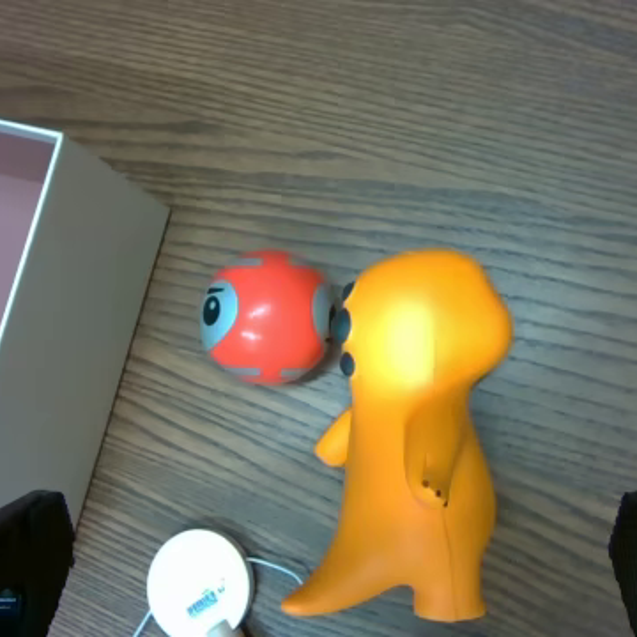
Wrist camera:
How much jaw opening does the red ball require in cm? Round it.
5 cm
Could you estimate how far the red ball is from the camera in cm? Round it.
23 cm
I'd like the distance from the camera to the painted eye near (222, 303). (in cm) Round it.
23 cm
